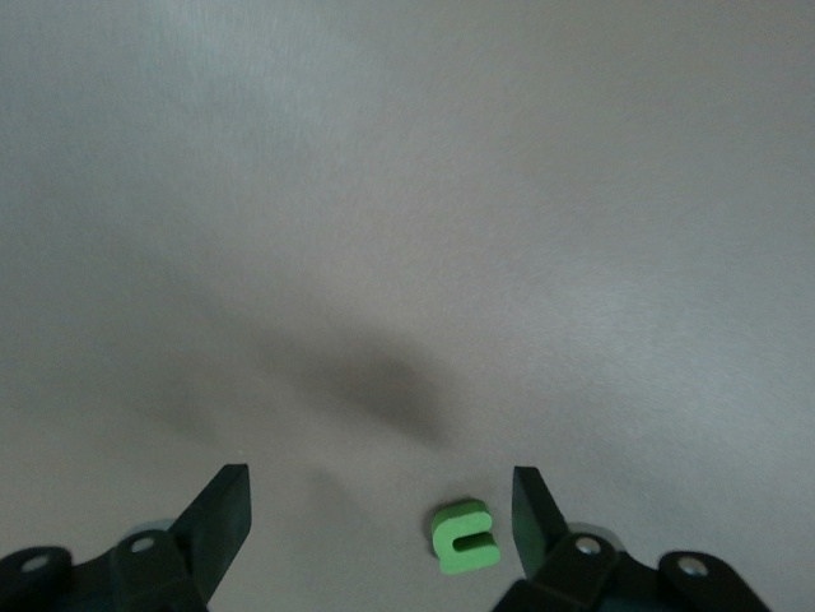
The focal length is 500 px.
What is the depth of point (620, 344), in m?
0.19
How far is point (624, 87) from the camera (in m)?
0.17
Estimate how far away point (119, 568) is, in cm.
9.9
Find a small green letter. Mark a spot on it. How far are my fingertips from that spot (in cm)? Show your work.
Where the fingertips would meet: pixel (380, 498), depth ≈ 16.4 cm
Small green letter: pixel (465, 547), depth ≈ 19.1 cm
Forward = object depth − fingertip depth = 19.1 − 16.4 = 2.7 cm
Right of the fingertips ≈ 3.1 cm
Down from the fingertips ≈ 2.9 cm
Straight-line distance = √(forward² + right² + down²) = √(2.7² + 3.1² + 2.9²) = 5.0 cm
